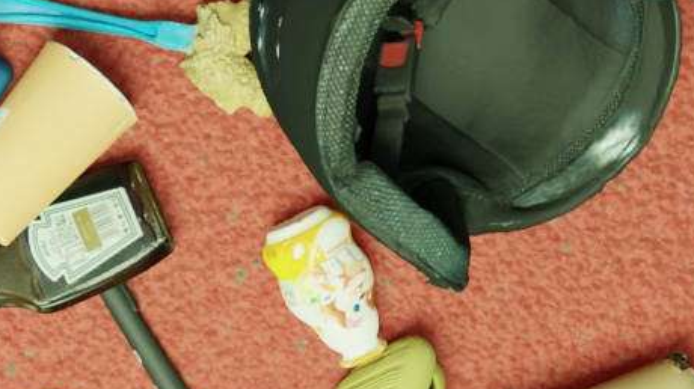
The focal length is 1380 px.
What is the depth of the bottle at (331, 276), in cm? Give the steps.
Endpoints: (294, 216), (366, 360)
Real span ≈ 11.0 cm
Span in pixels = √((366 − 294)² + (360 − 216)²) = 161 px
Distance from the camera = focal length × real span / span in pixels = 1380 × 11.0 / 161 = 94.3 cm
